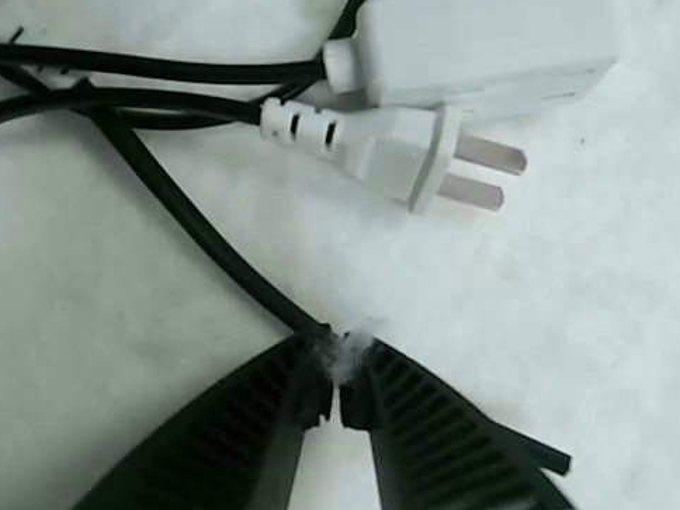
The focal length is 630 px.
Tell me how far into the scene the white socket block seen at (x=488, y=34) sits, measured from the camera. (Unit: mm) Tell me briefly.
127 mm from the camera.

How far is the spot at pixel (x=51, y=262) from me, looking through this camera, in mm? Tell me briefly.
Depth: 139 mm.

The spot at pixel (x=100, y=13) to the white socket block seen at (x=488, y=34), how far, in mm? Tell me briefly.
Approximately 85 mm.

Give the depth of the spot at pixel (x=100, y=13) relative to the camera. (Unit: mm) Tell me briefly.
145 mm.

